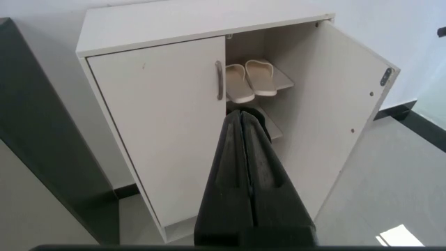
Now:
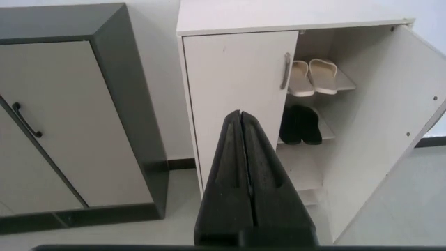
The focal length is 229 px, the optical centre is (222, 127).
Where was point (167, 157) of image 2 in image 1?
[113, 187]
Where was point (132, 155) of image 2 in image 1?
[58, 201]
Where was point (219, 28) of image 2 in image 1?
[131, 43]
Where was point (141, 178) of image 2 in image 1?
[78, 223]
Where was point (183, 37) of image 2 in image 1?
[87, 58]
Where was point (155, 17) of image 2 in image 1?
[60, 32]
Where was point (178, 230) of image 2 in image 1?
out of view
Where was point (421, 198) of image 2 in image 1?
[367, 174]
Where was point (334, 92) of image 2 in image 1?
[274, 93]
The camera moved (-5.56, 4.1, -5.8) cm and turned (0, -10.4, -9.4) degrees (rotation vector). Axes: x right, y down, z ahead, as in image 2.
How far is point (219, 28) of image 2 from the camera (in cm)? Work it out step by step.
Same point in image 1: (131, 43)
Lens distortion: small
With the camera's turn undone = (131, 43) rotated by (0, 10.4, 9.4) degrees = (190, 37)
Parallax in x = 190 - 219 = -29 px
Pixels from centre = 190 - 222 = -32 px
Depth = (focal length * move right - pixels from centre * move ahead) / parallax = (229 * (-5.56) - (-32) * (-5.8)) / (-29) = (-1273.24 - 185.6) / (-29) = -1458.84 / (-29) = 50.3 cm
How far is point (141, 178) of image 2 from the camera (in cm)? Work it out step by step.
Same point in image 1: (78, 223)
Lens distortion: small
With the camera's turn undone = (78, 223) rotated by (0, 10.4, 9.4) degrees = (118, 195)
Parallax in x = 118 - 141 = -23 px
Pixels from centre = 118 - 222 = -104 px
Depth = (focal length * move right - pixels from centre * move ahead) / parallax = (229 * (-5.56) - (-104) * (-5.8)) / (-23) = (-1273.24 - 603.2) / (-23) = -1876.44 / (-23) = 81.6 cm
